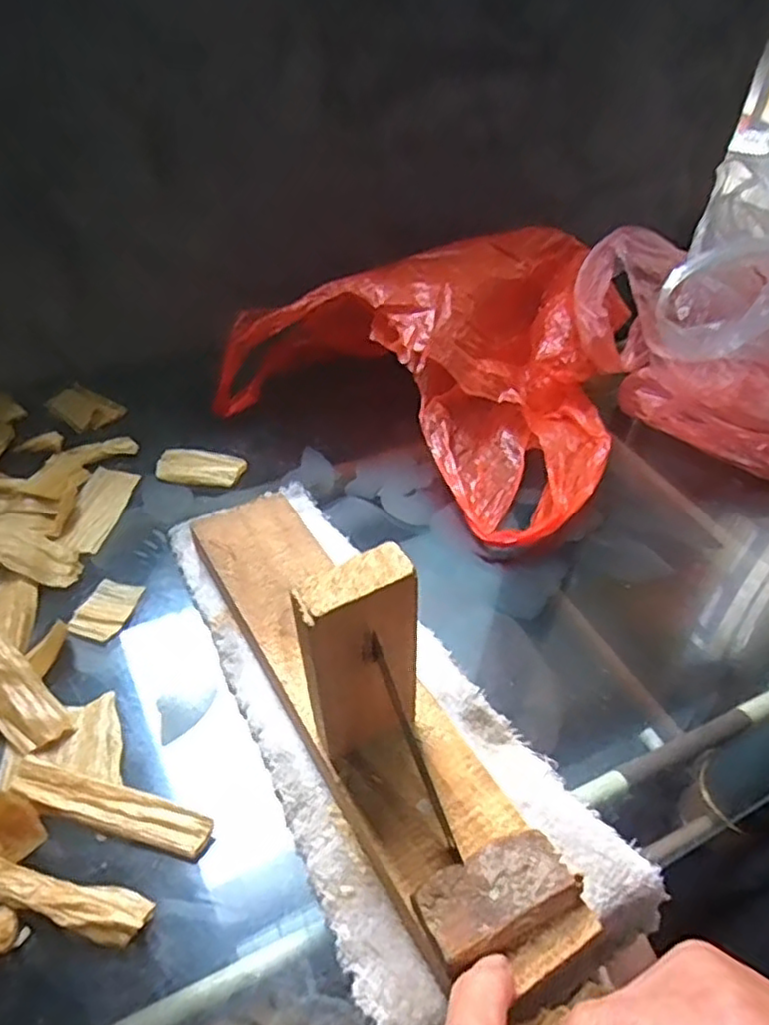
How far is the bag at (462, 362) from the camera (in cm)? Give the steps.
Endpoints: (212, 407), (598, 409)
Physical size: about 29.5 cm
Apparent size = sqrt((598 - 212)^2 + (409 - 407)^2) = 386 px
Focal length: about 690 px
Depth = focal length * physical size / apparent size = 690 * 29.5 / 386 = 52.7 cm
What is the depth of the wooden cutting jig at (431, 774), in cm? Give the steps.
Endpoints: (264, 495), (538, 984)
Physical size: about 24.1 cm
Apparent size = sqrt((538 - 264)^2 + (984 - 495)^2) = 561 px
Depth = focal length * physical size / apparent size = 690 * 24.1 / 561 = 29.6 cm
